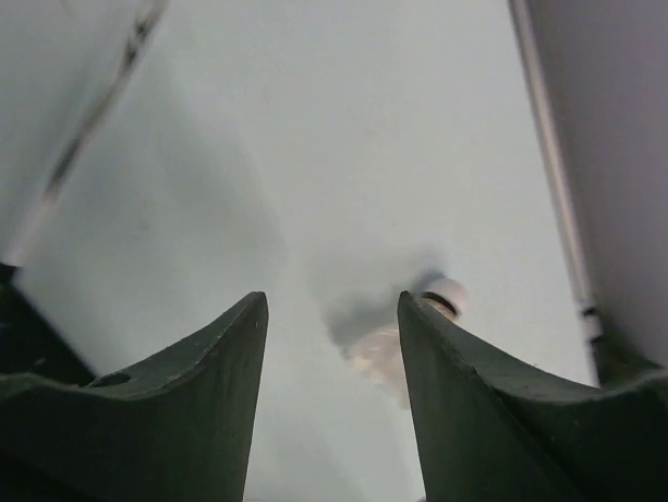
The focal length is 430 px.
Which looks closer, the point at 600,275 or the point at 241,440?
the point at 241,440

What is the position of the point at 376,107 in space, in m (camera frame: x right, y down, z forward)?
(0.025, -0.085, 0.252)

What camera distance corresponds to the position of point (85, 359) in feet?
0.76

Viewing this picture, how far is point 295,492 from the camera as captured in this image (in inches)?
11.41

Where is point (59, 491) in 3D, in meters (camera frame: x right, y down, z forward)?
(-0.028, 0.024, 0.043)

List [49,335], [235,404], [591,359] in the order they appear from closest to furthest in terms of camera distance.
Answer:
1. [235,404]
2. [49,335]
3. [591,359]

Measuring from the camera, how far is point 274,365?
265 millimetres

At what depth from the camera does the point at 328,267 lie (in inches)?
10.33

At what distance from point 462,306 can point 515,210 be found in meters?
0.08

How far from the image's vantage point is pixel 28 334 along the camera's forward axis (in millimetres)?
217

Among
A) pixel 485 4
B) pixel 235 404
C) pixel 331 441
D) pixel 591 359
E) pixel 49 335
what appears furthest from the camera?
pixel 591 359

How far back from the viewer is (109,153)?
0.22m

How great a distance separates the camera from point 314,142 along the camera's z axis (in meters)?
0.25

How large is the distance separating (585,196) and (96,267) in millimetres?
354

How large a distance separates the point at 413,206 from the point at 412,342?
162 mm

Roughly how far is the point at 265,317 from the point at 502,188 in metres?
0.21

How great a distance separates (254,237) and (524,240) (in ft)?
0.62

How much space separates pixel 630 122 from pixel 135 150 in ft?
1.05

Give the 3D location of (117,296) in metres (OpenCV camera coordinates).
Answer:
(-0.118, 0.025, 0.230)

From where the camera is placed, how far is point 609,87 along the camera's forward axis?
29.4 cm

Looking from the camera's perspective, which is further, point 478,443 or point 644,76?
point 644,76

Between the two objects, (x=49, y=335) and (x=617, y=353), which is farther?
(x=617, y=353)

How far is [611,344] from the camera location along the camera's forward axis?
0.36 meters
